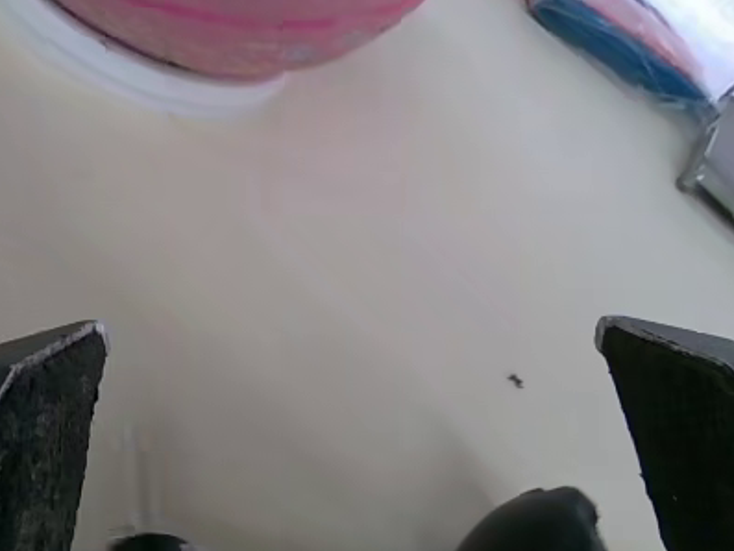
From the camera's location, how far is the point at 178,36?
0.20 meters

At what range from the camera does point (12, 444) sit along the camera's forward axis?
6.7 cm

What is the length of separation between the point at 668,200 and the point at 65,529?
472mm

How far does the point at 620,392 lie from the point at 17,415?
0.255 ft

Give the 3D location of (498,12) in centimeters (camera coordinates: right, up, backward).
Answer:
(9.5, 19.3, -54.2)

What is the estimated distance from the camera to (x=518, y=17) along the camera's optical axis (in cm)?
55.9

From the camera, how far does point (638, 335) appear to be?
0.10 metres

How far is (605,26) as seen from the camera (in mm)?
525

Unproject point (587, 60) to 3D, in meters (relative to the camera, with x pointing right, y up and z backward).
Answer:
(0.165, 0.163, -0.569)

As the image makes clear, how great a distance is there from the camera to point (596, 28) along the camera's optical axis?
0.53m

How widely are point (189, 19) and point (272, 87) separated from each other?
0.288 ft

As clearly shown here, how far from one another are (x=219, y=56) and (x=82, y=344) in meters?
0.13

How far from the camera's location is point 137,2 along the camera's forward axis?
18.5cm

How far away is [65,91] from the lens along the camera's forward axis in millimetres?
224

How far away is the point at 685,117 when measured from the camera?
57.9 centimetres

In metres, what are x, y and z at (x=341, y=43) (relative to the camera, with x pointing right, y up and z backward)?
(-0.008, 0.068, -0.212)

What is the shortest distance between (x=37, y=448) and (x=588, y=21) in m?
0.53
